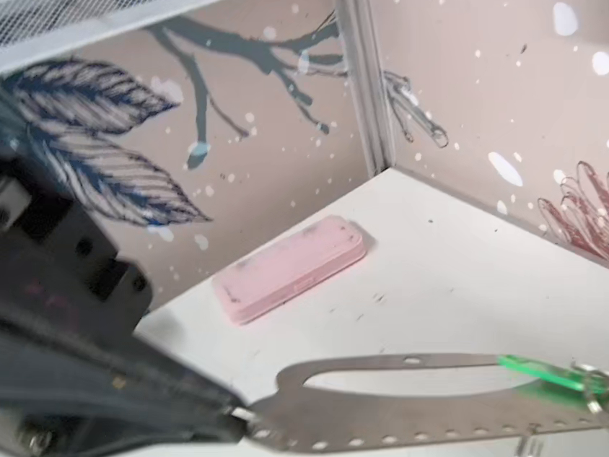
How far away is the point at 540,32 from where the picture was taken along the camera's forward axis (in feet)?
1.801

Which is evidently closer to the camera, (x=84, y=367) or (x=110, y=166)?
(x=84, y=367)

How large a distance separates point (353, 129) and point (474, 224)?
0.302m

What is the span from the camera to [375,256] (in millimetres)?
675

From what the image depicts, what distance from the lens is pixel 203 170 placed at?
0.775 meters

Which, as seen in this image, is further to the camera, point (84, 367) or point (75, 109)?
point (75, 109)

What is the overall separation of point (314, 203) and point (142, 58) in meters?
0.331

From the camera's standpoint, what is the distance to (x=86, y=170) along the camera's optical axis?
0.703m

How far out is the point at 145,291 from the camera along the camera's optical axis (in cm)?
20.9

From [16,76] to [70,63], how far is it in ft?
0.183

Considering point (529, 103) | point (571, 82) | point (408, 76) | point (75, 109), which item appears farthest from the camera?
point (408, 76)

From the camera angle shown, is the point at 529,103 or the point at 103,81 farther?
the point at 103,81

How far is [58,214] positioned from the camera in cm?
18.4

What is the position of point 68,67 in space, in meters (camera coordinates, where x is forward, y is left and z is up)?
(0.660, 0.263, 0.168)

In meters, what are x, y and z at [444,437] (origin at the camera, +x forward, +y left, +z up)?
(0.136, -0.042, -0.059)

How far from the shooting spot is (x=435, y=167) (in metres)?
0.805

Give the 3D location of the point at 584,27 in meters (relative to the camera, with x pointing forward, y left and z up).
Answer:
(0.499, -0.299, 0.199)

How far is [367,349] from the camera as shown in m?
0.548

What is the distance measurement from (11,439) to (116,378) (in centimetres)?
4.8

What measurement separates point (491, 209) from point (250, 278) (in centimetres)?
37.6

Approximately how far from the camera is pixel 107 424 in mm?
162

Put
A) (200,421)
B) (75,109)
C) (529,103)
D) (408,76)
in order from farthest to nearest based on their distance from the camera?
(408,76) → (75,109) → (529,103) → (200,421)

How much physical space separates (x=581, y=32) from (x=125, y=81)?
54.8 centimetres
